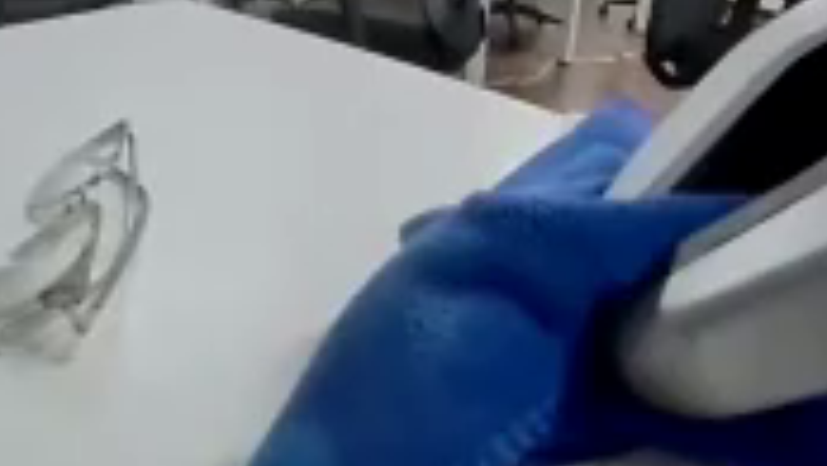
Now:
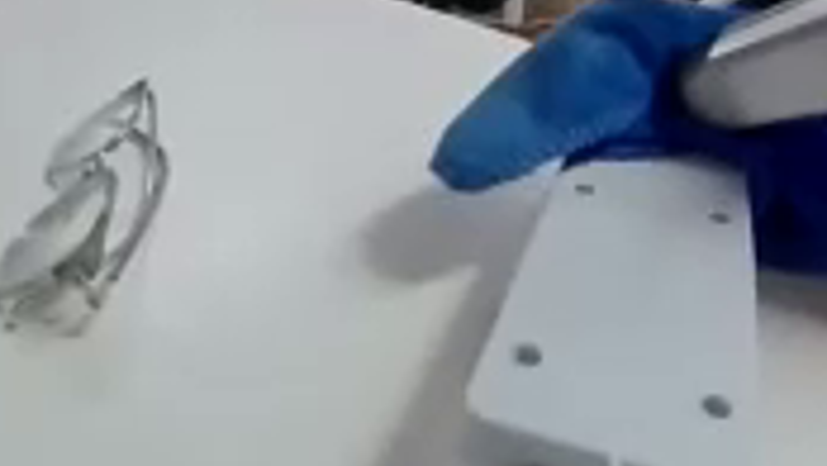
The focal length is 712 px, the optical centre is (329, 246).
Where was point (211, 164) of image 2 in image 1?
[190, 204]
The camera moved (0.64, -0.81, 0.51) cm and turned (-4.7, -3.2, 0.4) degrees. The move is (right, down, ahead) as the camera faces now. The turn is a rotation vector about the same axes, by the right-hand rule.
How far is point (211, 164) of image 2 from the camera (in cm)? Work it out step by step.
Match in image 1: (190, 204)
Lens distortion: small
Without the rotation = (190, 204) rotated by (4.7, 3.2, -0.4) degrees = (229, 146)
Disparity in x = 229 - 211 = 18 px
Pixels from centre = 229 - 329 = -100 px
Depth = (focal length · move right - pixels from centre · move ahead) / disparity = (712 · 0.64 - (-100) · 0.51) / 18 = (455.68 - (-51)) / 18 = 506.68 / 18 = 28.1 cm
